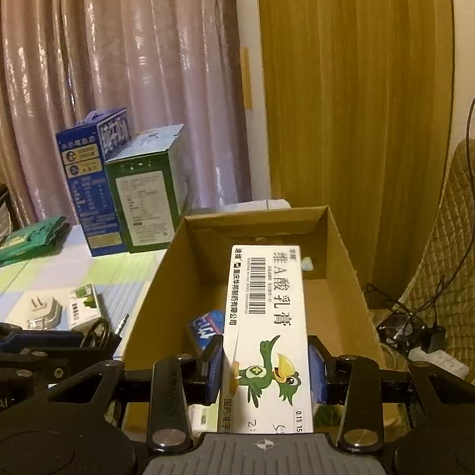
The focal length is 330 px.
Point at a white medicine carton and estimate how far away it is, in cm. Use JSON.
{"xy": [264, 397], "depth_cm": 11.6}
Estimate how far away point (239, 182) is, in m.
1.593
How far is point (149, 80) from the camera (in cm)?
127.9
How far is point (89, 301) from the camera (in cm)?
47.5
